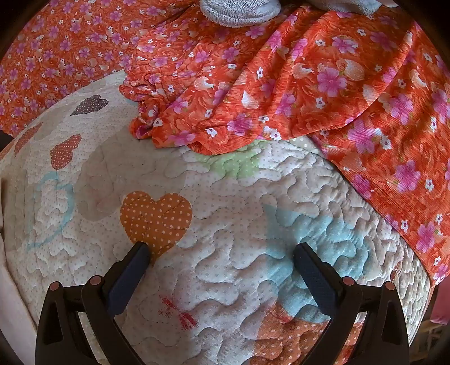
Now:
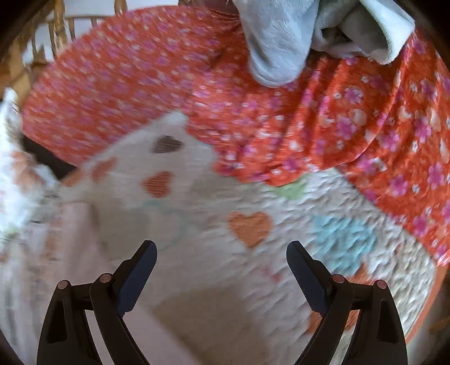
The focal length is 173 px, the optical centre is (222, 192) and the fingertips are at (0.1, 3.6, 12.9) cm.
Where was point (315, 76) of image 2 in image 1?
[291, 20]
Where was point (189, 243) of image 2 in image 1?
[70, 237]
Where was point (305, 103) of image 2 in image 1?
[270, 45]
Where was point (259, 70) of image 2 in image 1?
[209, 2]
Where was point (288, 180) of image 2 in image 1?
[231, 148]
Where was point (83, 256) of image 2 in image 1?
out of view
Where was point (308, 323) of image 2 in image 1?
out of view
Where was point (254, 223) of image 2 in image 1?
[162, 214]
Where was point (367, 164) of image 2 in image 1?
[363, 135]
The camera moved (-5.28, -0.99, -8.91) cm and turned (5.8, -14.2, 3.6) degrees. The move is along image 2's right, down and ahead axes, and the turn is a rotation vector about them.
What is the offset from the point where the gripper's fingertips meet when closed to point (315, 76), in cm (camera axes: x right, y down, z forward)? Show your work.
Match in image 1: (291, 20)
Lens distortion: too large to triangulate
Estimated depth ≈ 19.4 cm
Right of the camera ≈ 14.6 cm
Down from the camera ≈ -18.1 cm
Offset = (right, down, depth) - fingertips = (14.6, -18.1, 19.4) - (0.1, 3.6, 12.9) = (14.5, -21.7, 6.5) cm
Between the fingers? no
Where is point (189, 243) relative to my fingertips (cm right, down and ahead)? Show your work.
Match in image 1: (70, 237)
Lens distortion: too large to triangulate
Estimated depth ≈ 21.0 cm
Right of the camera ≈ -4.1 cm
Down from the camera ≈ 6.5 cm
Offset = (right, down, depth) - fingertips = (-4.1, 6.5, 21.0) - (0.1, 3.6, 12.9) = (-4.2, 2.9, 8.1) cm
Between the fingers? no
